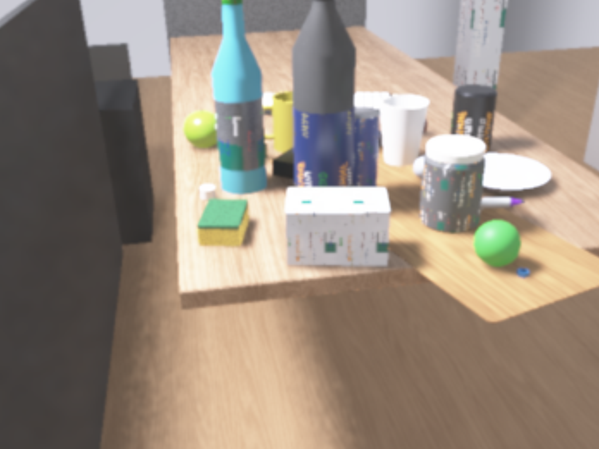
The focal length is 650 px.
Relative to the camera, the spot at [475, 131] sits at a depth of 45.9 in.
The range from the camera to the can at [474, 112] is 45.3 in.
Depth-wise, of the spot at [498, 184] and the sponge at [222, 222], the nearer is the sponge at [222, 222].
The bottle at [324, 97] lies at roughly 34.9 in from the camera.
The real-world distance between the bottle at [324, 97] and the box at [338, 226] is approximately 7.5 in.
The depth of the spot at [290, 124] is 46.9 in.
